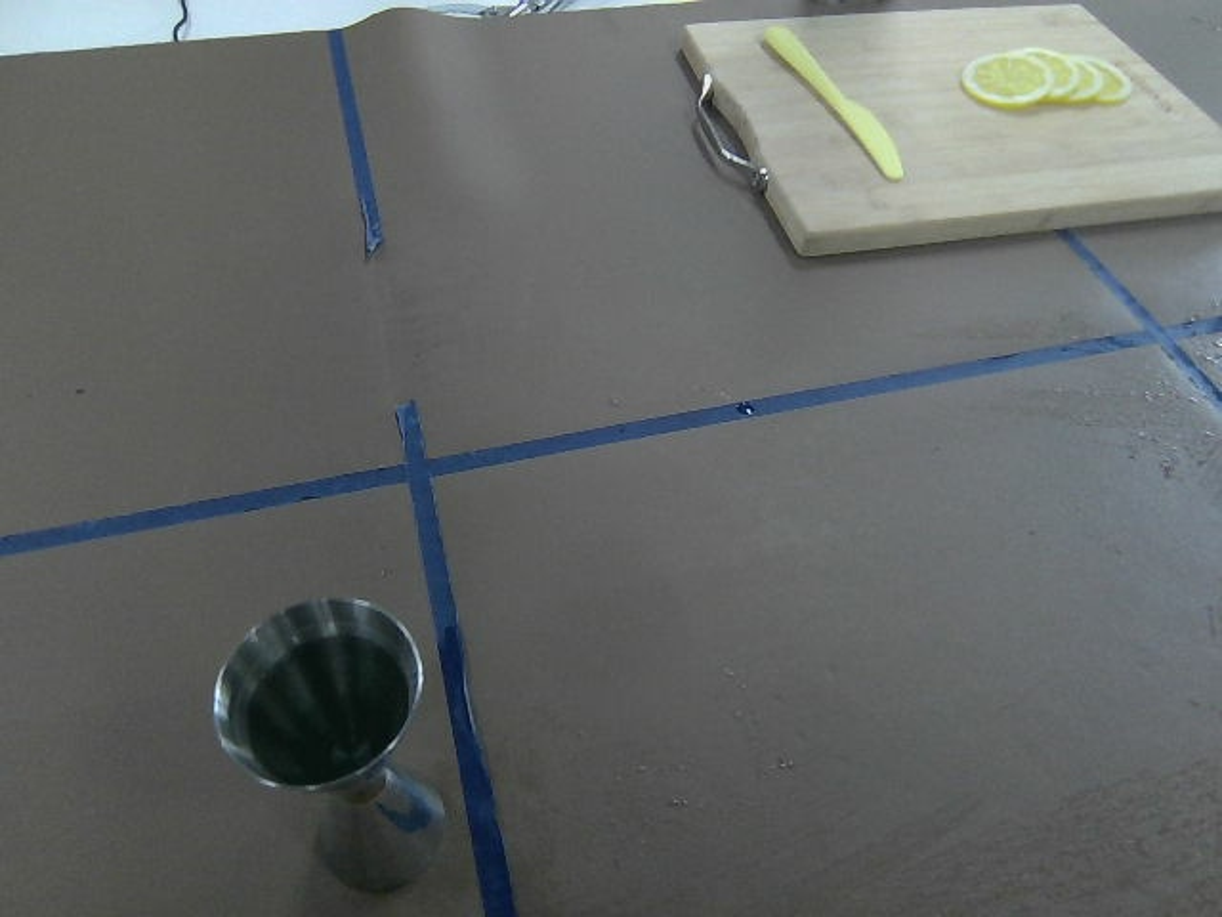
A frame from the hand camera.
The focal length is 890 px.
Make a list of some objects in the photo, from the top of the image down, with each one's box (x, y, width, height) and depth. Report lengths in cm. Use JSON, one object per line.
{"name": "wooden cutting board", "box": [684, 6, 538, 250], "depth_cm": 53.7}
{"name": "yellow plastic knife", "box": [764, 27, 139, 154], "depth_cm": 55.6}
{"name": "lemon slice", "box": [1020, 48, 61, 53], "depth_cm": 59.5}
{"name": "lemon slice", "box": [960, 52, 94, 57], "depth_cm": 59.3}
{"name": "lemon slice", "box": [1079, 55, 53, 50], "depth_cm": 60.3}
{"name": "lemon slice", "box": [1060, 55, 44, 48], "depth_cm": 59.9}
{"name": "metal jigger", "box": [214, 598, 231, 294], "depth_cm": 23.3}

